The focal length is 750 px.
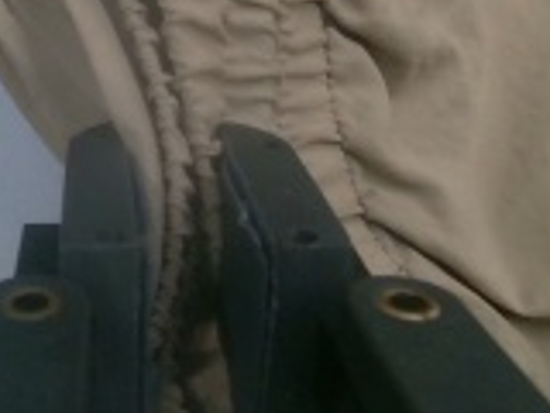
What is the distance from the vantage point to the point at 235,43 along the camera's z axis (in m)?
0.115

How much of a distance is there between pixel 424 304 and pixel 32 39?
0.083 meters

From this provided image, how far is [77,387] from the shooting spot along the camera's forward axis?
58 mm

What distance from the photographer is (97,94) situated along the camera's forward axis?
0.112m

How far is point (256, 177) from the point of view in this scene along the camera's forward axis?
0.091 metres

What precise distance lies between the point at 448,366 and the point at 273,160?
3.7 centimetres

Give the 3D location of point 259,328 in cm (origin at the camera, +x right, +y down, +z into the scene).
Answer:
(-0.2, 1.3, 8.1)

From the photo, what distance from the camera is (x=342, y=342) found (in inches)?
2.91

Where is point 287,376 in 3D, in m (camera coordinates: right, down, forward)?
(0.001, 0.018, 0.081)

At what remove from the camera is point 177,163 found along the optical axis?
0.106 metres

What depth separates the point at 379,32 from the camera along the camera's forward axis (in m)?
0.145

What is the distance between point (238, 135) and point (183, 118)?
1.0 cm

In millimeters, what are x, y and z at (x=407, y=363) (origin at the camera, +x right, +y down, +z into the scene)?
(10, 13, 66)

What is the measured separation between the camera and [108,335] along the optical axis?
0.075m

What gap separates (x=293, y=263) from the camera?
0.254ft

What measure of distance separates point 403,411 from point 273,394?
0.073ft

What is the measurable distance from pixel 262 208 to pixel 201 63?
34 millimetres
